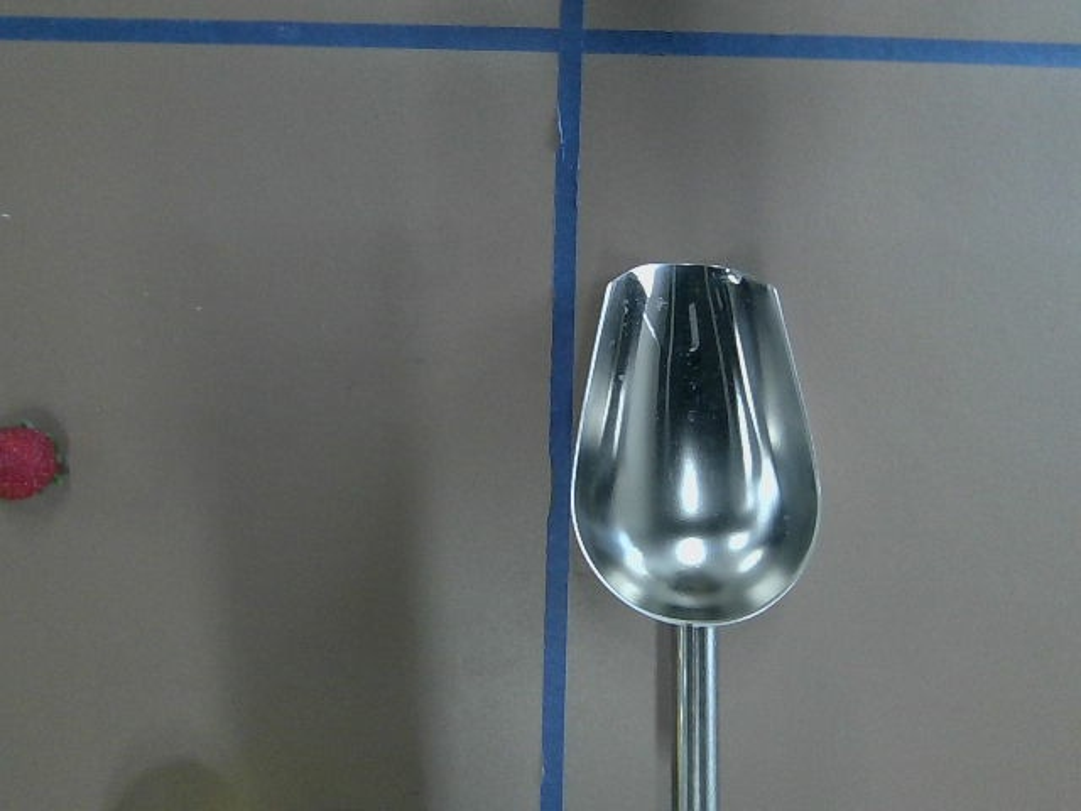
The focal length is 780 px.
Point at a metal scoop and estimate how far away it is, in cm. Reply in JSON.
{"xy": [695, 455], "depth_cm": 32.4}
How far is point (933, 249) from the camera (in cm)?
34.2
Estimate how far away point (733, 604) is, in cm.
30.8
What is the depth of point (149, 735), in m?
0.347
